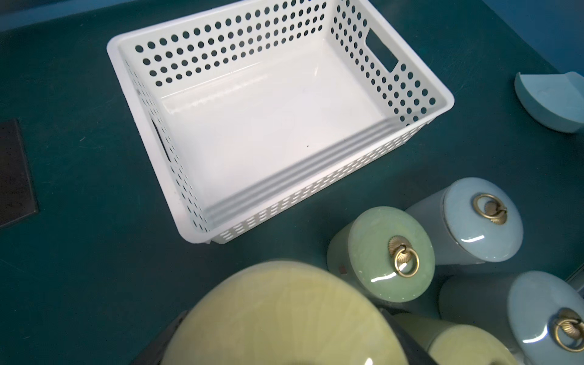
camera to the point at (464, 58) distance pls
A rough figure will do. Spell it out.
Thirty-eight centimetres
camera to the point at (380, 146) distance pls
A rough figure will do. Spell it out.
Twenty-two centimetres
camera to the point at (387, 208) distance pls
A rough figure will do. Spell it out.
Nineteen centimetres
